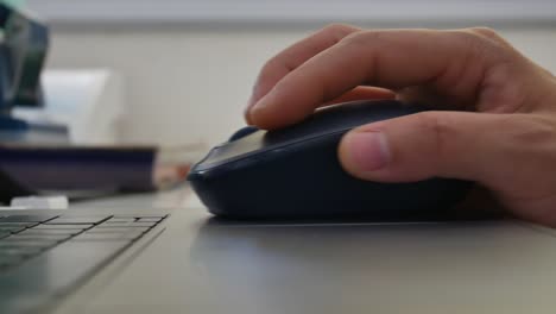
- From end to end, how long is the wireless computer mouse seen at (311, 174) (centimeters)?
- 9.8 cm.
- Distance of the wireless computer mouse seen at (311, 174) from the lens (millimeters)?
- 301 mm.
